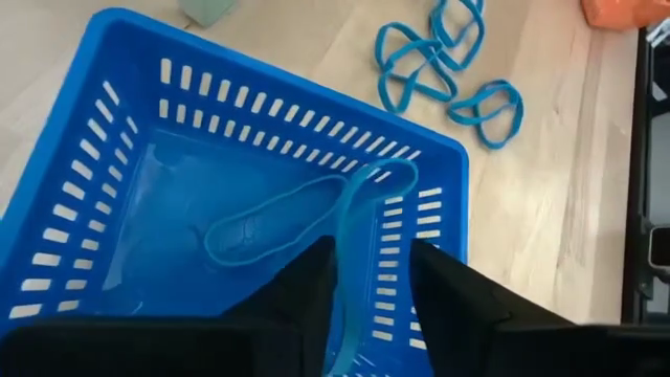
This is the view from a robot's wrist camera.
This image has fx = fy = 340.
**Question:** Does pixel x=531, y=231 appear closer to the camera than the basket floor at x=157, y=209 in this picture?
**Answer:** nope

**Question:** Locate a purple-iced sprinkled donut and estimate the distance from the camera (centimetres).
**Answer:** No purple-iced sprinkled donut in view, so I can't say.

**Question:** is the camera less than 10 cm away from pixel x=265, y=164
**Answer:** nope

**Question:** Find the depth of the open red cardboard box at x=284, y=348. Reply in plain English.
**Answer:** I can't see the open red cardboard box here.

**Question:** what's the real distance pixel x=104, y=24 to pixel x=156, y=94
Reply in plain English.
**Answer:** As the crow flies, pixel x=104, y=24 to pixel x=156, y=94 is 3.8 cm.

